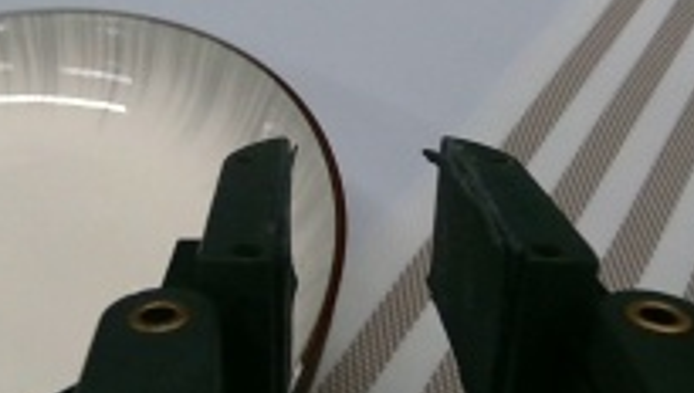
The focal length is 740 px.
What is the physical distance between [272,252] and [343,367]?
0.122 m

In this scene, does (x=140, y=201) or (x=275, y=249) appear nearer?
(x=275, y=249)

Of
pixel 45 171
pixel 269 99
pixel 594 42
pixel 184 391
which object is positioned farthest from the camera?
pixel 594 42

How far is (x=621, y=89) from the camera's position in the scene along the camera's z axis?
271 mm

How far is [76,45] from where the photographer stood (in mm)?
221

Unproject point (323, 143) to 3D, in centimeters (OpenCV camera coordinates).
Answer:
(-0.6, -1.3, 18.2)

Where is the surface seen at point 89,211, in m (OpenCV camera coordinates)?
(-0.076, 0.004, 0.212)

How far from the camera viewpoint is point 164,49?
215 mm

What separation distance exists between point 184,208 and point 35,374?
5.9cm

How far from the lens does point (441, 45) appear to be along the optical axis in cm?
29.1

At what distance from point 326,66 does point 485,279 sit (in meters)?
0.209

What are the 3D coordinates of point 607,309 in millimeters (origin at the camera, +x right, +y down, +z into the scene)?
(25, 11, 73)

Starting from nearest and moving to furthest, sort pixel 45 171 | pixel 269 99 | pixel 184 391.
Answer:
pixel 184 391, pixel 269 99, pixel 45 171

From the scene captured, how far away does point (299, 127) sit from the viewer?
0.618 feet

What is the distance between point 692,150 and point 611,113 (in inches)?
1.13

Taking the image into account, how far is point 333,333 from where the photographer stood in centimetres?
19.9

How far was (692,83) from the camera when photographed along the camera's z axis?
0.273 meters

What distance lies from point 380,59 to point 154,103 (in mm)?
100

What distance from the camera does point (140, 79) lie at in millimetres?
219

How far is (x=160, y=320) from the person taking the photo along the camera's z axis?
0.072 m

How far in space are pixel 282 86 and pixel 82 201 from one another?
71 mm

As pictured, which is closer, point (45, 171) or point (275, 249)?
point (275, 249)

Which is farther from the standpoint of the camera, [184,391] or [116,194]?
[116,194]
